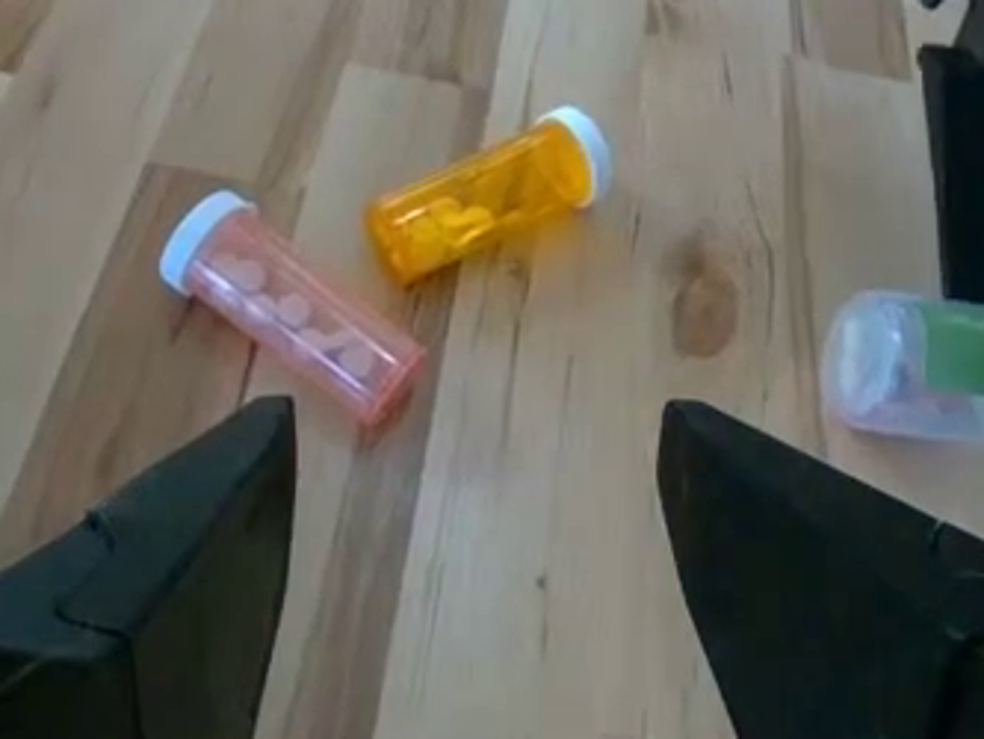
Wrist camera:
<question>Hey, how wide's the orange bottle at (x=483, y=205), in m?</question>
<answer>0.023 metres.</answer>
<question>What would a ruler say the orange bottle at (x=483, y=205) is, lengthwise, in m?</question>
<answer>0.066 metres.</answer>
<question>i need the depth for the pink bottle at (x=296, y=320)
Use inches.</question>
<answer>9.0 inches.</answer>
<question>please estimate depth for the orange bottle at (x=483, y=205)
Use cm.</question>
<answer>25.2 centimetres.</answer>
